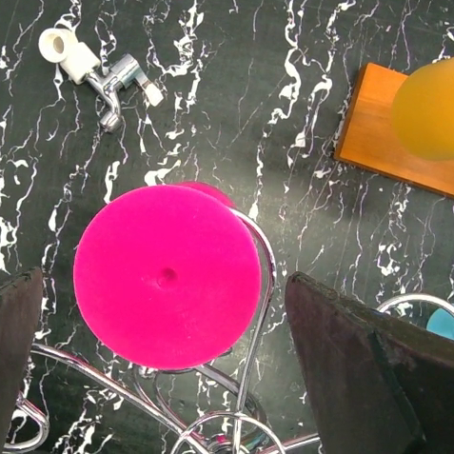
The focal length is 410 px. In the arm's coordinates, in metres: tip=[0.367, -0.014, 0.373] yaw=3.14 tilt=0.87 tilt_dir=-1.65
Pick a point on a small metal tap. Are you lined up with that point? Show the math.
Small metal tap: pixel (107, 89)
Spot straight below the gripper: (159, 272)
Error right in the picture ~ -0.041 m
Error up in the picture ~ 0.174 m
Picture right, in the arm's axes = (cos(yaw), sin(yaw)) = (cos(3.14), sin(3.14)) = (-1.000, 0.002)
Picture up, in the arm's axes = (-sin(yaw), cos(yaw)) = (-0.002, -1.000)
Move = error right * picture right + error up * picture up = -0.041 * (-1.000, 0.002) + 0.174 * (-0.002, -1.000) = (0.041, -0.174) m
New position = tip + move = (0.367, -0.014) + (0.041, -0.174) = (0.408, -0.188) m
Length of the move = sqrt(0.041**2 + (-0.174)**2) = 0.179 m
Lined up (within 0.02 m)? 0.179 >= 0.02, so no
